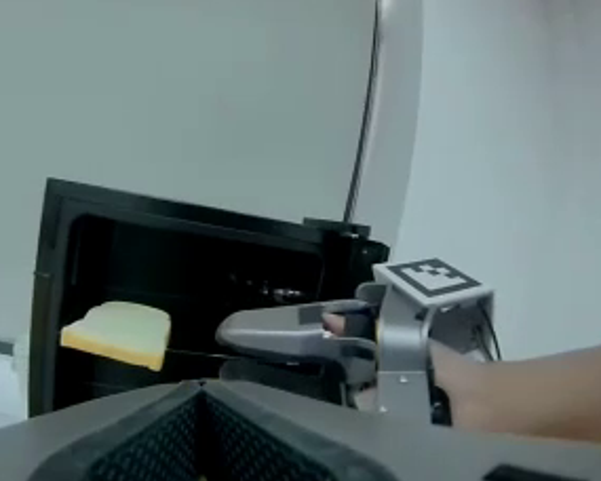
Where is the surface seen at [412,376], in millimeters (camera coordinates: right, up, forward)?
(68, -78, 187)

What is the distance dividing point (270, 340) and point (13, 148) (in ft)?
3.110

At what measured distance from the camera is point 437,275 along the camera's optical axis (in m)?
0.246

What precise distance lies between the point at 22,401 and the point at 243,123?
1.089 m

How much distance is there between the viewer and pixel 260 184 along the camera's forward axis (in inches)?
40.06

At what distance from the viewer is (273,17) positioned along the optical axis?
943mm

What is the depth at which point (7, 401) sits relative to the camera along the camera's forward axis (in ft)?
1.969

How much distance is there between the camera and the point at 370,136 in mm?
1165

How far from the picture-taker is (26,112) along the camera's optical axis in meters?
0.644

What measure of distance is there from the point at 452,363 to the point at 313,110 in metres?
1.002

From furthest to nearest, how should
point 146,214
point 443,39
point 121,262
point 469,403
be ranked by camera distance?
1. point 443,39
2. point 121,262
3. point 146,214
4. point 469,403

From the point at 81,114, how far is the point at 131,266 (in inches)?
20.74

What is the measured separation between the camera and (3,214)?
65.8cm

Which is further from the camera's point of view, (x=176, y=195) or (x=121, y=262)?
(x=176, y=195)

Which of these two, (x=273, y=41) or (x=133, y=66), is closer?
(x=133, y=66)

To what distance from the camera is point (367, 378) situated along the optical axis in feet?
0.697

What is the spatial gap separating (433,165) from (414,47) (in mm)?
400

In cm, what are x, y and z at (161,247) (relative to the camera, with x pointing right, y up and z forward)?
(-27.1, -1.7, 59.1)

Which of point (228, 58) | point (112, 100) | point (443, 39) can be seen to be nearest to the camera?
point (112, 100)

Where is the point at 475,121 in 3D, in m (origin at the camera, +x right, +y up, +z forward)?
(0.656, 0.415, 1.136)

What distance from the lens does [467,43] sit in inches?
42.85

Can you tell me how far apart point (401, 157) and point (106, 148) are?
0.911 meters

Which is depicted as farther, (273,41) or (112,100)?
(273,41)
